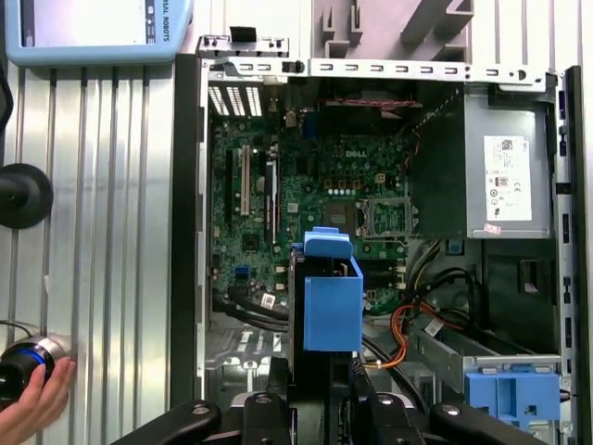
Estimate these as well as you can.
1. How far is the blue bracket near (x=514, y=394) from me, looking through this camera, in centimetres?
31.3 centimeters.
